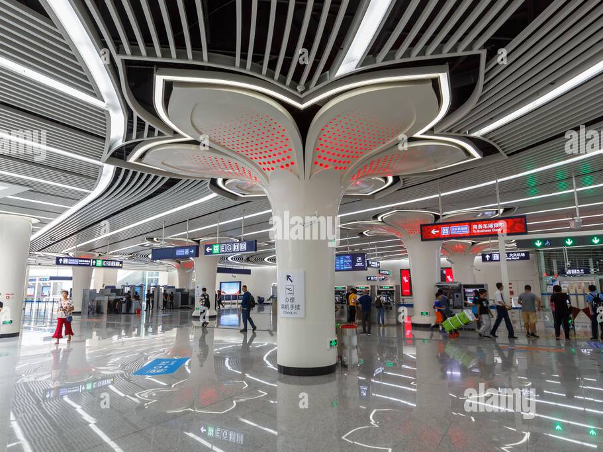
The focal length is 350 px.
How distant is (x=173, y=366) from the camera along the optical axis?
651cm

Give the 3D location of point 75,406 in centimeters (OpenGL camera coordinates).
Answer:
(-278, -223, -414)

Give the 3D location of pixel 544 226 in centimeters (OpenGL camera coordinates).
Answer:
(1109, -8, -1602)

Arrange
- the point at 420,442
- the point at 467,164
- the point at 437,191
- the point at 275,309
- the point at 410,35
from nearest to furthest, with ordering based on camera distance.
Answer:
1. the point at 420,442
2. the point at 410,35
3. the point at 467,164
4. the point at 437,191
5. the point at 275,309

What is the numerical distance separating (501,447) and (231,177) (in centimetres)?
683

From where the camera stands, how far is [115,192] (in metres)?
10.6

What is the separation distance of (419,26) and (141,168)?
6291mm

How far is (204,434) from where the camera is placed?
321 centimetres

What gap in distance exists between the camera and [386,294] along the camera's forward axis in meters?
20.5

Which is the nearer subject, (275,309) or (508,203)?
(508,203)

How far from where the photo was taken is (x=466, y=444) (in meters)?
2.93

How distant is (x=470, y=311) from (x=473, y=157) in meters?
5.91

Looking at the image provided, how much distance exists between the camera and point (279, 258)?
6501mm

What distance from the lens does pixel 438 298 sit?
12528 millimetres

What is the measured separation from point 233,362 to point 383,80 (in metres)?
5.66

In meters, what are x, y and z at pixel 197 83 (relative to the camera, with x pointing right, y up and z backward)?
(-1.43, 1.94, -5.09)

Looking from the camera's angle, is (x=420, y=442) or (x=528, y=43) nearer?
(x=420, y=442)

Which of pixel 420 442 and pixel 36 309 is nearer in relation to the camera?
pixel 420 442

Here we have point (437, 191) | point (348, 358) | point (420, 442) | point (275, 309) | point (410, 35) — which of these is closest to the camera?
point (420, 442)

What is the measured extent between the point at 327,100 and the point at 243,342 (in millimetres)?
7148

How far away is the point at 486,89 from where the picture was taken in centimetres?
545

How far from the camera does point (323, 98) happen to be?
5486 millimetres

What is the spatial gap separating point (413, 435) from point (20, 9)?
5740mm
